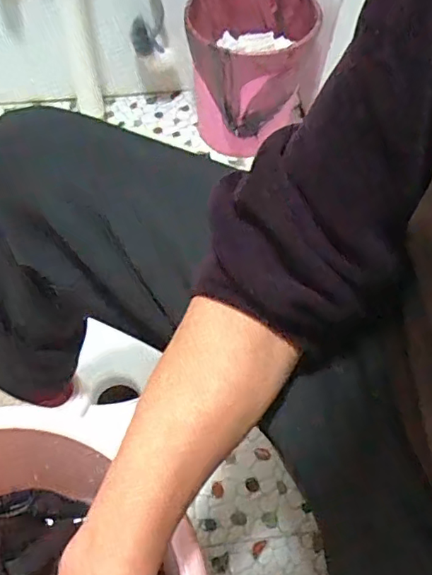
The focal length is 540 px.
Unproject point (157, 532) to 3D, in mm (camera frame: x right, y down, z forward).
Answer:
(-34, 144, 307)

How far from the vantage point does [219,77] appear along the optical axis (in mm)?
893

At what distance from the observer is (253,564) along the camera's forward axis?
669 millimetres

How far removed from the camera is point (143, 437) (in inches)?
12.52

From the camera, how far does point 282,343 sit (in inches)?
12.68

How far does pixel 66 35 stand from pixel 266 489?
95.6 centimetres

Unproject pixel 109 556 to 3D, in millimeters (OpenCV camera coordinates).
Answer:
(-63, 158, 305)

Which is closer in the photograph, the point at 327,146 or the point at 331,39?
the point at 327,146

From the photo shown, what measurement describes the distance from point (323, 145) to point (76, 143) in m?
0.235

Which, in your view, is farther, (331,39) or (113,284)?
(331,39)

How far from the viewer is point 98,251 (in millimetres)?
418

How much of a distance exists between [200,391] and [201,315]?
0.150ft

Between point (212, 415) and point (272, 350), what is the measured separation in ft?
0.172

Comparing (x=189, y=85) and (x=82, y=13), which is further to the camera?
(x=189, y=85)

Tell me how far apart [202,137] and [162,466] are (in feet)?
2.737

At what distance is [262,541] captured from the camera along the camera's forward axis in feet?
2.242

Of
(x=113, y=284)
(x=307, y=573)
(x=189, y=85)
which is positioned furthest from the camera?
(x=189, y=85)

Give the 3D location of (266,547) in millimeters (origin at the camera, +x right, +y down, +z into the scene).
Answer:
(65, 336, 680)

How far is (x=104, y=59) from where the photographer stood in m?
1.241

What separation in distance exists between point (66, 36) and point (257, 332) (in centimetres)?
101.8

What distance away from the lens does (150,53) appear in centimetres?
100.4

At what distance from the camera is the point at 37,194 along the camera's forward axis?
0.424m

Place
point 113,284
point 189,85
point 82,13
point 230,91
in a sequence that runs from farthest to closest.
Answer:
point 189,85 > point 82,13 > point 230,91 > point 113,284
